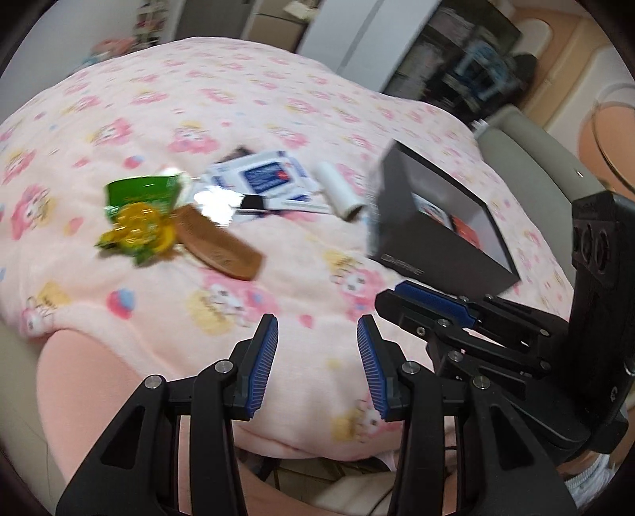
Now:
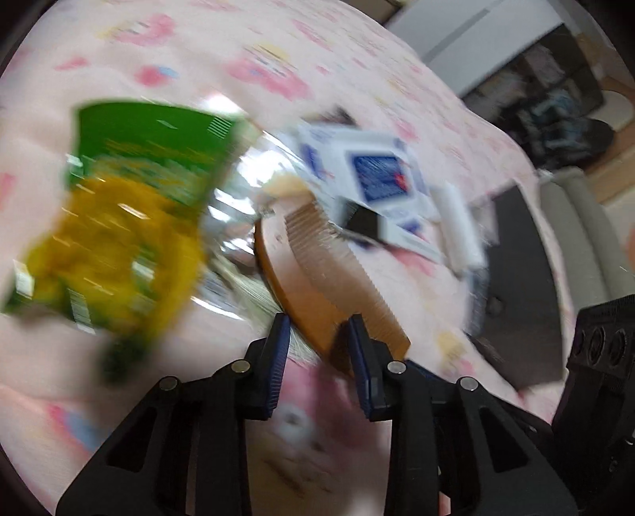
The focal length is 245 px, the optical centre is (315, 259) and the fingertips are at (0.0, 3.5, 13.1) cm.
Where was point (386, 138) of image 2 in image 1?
[269, 154]
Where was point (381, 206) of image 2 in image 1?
[268, 192]
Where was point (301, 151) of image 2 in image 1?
[212, 179]
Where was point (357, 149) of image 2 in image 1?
[247, 167]
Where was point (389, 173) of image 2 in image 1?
[271, 173]
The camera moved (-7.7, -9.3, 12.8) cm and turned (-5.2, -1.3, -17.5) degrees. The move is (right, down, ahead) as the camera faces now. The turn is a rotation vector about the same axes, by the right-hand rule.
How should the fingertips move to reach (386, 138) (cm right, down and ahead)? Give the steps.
Same point in image 1: (269, 154)
Lens distortion: too large to triangulate
Depth ≈ 20.7 cm
Right of the camera ≈ 6.8 cm
Down from the camera ≈ -11.6 cm
From the fingertips = (right, down, depth) - fingertips = (6.8, -11.6, 20.7) - (0.0, 3.5, 13.1) = (6.8, -15.1, 7.6) cm
Between the fingers? no
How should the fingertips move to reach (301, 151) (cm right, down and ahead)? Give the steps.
Same point in image 1: (212, 179)
Lens distortion: too large to triangulate
Depth ≈ 14.7 cm
Right of the camera ≈ -0.9 cm
Down from the camera ≈ -7.0 cm
From the fingertips = (right, down, depth) - fingertips = (-0.9, -7.0, 14.7) - (0.0, 3.5, 13.1) = (-0.9, -10.5, 1.6) cm
Between the fingers? no
